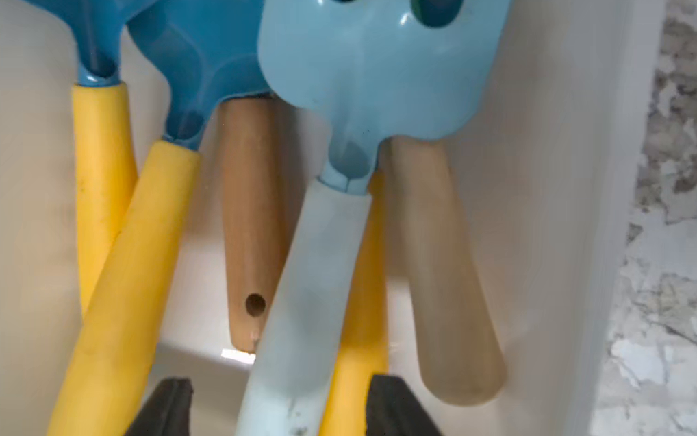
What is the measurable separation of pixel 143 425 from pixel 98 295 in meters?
0.06

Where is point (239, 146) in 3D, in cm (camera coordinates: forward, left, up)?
(14.4, 3.6, 2.2)

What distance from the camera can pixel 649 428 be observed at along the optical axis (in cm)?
17.9

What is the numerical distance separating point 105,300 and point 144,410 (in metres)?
0.05

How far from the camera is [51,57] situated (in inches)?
5.09

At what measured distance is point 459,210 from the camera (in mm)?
134

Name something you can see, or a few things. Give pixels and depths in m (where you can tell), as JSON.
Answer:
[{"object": "pale blue hand rake", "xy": [374, 53], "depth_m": 0.112}, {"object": "white storage box", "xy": [596, 167]}]

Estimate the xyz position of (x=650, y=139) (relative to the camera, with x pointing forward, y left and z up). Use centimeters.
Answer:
(16.8, -9.5, 2.5)

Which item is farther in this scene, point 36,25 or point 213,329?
point 213,329

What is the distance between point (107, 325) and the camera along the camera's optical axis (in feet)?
0.40

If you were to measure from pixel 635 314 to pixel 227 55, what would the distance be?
153mm

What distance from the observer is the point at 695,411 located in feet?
0.58

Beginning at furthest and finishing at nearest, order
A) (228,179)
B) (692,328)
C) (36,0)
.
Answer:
1. (692,328)
2. (228,179)
3. (36,0)

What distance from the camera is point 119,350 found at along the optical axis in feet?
0.40

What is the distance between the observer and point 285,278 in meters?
0.12

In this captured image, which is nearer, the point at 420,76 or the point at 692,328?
the point at 420,76

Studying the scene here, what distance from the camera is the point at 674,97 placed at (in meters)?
0.17
